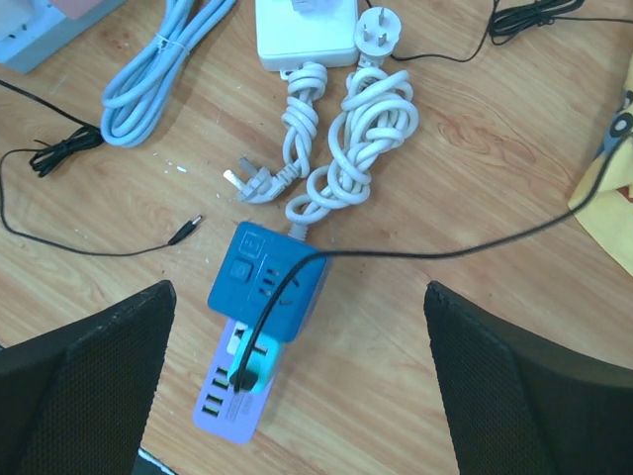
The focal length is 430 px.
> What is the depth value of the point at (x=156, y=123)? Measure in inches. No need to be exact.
That's 14 in.
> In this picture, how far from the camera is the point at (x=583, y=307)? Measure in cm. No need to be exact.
Maybe 34 cm.
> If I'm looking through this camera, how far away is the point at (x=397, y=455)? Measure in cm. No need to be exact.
Somewhere near 34 cm.
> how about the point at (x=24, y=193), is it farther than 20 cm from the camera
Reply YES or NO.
YES
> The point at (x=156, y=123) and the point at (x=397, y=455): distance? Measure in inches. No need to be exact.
About 13 in, straight-line.
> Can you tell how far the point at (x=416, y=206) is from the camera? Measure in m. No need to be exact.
0.34 m.
